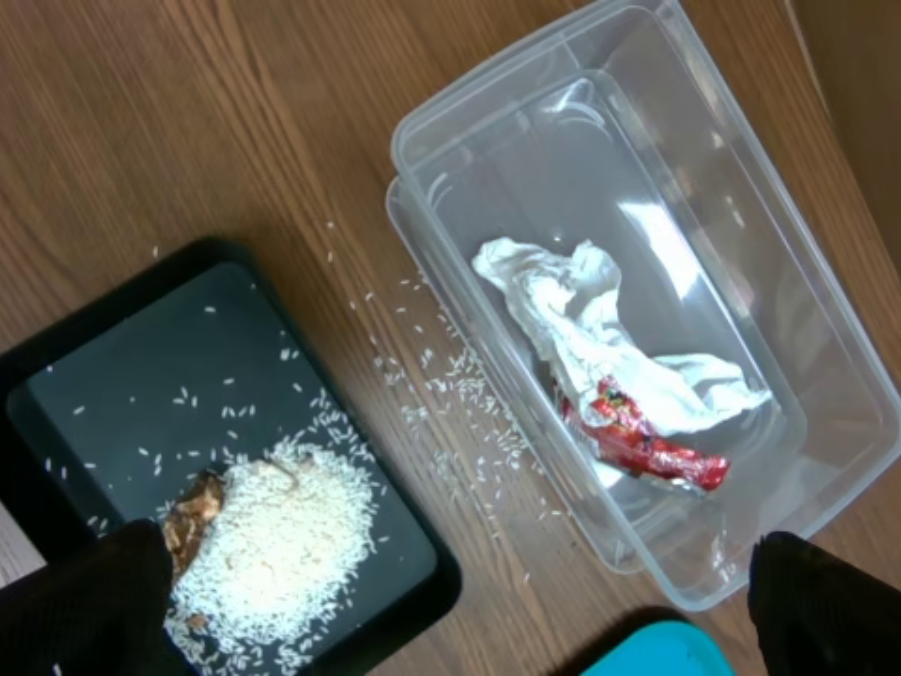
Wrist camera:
gripper advance to level with the black tray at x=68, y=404 - 24.3 cm.
the black tray lateral side relative to the gripper - Left.
